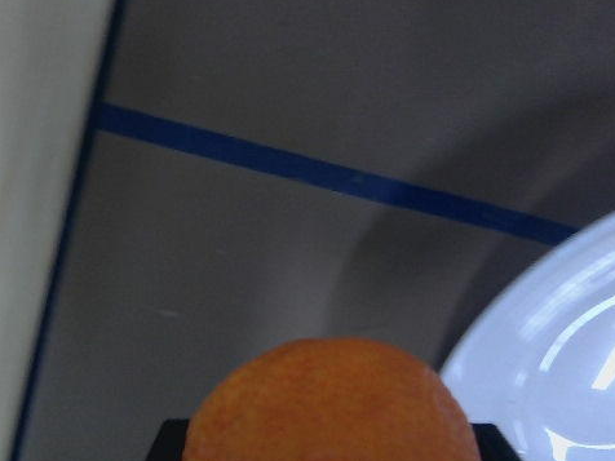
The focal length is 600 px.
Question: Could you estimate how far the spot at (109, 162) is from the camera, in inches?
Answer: ~8 inches

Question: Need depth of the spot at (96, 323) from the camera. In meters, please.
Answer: ~0.24 meters

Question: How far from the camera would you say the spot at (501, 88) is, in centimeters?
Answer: ~23 centimeters

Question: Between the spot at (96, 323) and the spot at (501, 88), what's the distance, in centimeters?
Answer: ~18 centimeters

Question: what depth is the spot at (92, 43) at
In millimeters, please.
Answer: ~196 millimeters

